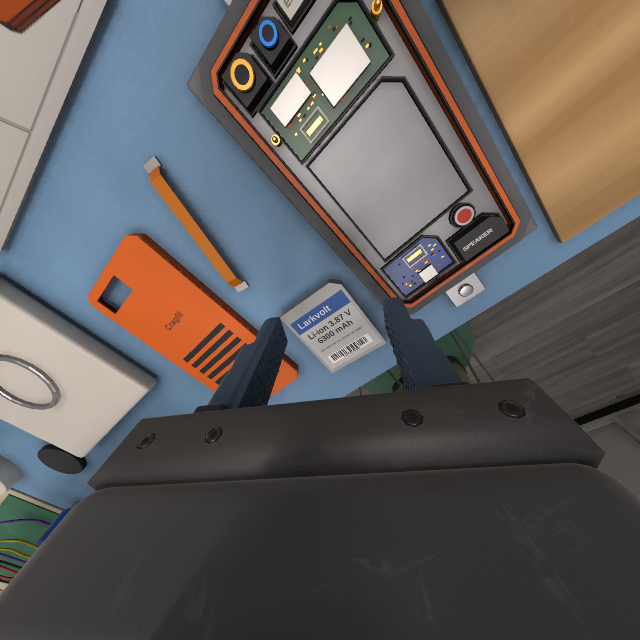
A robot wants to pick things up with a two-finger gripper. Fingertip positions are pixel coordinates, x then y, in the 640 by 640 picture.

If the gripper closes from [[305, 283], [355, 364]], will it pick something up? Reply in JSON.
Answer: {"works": true}

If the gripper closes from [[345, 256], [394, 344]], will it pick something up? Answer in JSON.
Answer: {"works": false, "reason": "slips"}

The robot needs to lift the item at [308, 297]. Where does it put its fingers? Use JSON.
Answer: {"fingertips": [[301, 288], [362, 361]]}

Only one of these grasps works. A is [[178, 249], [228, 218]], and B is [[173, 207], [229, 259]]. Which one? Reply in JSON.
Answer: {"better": "A", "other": "too_narrow"}

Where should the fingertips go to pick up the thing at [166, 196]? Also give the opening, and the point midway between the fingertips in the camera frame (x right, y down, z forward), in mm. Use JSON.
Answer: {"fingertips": [[184, 243], [217, 220]], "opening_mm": 33, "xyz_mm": [-86, -63, 174]}

